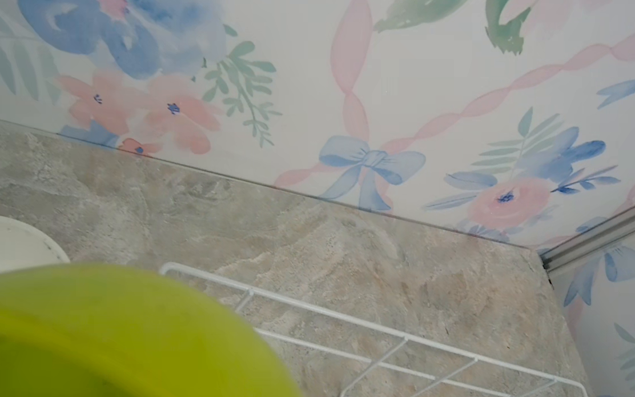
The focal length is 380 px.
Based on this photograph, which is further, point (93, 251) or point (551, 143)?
point (551, 143)

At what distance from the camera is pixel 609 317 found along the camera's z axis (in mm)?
676

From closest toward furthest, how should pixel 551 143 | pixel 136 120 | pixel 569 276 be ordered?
1. pixel 136 120
2. pixel 551 143
3. pixel 569 276

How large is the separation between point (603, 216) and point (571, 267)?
4.65 inches

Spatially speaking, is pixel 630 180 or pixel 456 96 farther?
pixel 630 180

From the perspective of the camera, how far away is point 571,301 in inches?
28.97

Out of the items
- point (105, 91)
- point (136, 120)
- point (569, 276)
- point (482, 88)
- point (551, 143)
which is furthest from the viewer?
point (569, 276)

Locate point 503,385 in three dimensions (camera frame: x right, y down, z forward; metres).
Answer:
(0.254, 0.240, 0.506)

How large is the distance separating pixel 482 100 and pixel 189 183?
338 millimetres

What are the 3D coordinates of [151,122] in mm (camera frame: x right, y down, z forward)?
(-172, -72, 402)

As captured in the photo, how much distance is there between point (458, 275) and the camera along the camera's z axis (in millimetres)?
576

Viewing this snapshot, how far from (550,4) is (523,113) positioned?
5.10 inches

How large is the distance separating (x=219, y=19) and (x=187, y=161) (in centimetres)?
17.1

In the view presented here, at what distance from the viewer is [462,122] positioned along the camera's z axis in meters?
0.462

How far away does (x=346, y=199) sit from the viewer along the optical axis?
54.8cm

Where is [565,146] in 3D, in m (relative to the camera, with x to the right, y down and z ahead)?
(0.332, -0.063, 0.520)

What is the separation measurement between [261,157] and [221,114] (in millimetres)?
74

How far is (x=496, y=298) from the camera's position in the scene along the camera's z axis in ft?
1.957

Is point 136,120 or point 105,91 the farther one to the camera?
point 136,120

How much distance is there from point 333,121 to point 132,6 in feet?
0.702

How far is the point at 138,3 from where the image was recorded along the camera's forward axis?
0.314m

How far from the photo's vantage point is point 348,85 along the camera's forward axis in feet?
1.314

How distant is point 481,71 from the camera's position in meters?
0.406
